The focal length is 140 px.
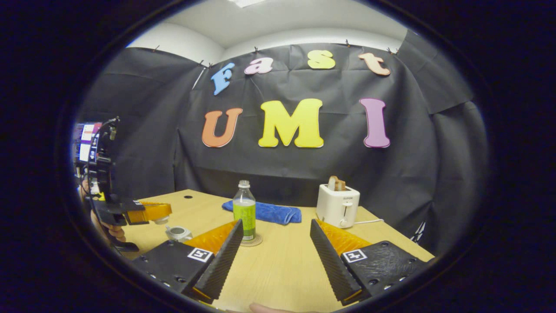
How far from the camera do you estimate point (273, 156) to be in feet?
2.596

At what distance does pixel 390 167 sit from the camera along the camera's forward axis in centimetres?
56.0

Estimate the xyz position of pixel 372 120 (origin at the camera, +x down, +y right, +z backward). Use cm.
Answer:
(-23.5, 47.8, -58.3)

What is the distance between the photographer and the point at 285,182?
75.6 centimetres

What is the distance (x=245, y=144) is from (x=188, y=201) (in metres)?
0.538

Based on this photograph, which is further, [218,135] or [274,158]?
[218,135]

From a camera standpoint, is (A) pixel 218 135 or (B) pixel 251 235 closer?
(B) pixel 251 235

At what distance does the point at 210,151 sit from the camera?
95.3 cm

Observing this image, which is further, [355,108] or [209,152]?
[209,152]

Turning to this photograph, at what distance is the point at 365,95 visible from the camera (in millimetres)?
626

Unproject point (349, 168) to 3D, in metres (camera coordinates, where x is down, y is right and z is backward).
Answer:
(0.047, 0.354, -0.650)

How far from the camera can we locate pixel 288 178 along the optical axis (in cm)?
74.8

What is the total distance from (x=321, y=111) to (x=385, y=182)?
1.856ft

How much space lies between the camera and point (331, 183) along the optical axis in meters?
0.576

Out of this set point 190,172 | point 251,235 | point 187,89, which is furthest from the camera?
point 187,89

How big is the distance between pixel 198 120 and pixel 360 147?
4.191ft

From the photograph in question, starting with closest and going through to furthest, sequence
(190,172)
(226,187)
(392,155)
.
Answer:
(392,155) → (226,187) → (190,172)

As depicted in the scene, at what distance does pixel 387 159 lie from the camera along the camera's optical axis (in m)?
0.566

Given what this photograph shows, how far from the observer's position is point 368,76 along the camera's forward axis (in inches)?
24.27

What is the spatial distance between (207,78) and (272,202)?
1.590 metres

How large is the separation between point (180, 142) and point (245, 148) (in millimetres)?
789

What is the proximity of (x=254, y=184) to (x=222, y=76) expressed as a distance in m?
1.239

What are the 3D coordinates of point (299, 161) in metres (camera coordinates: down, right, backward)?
(0.005, 0.103, -0.742)
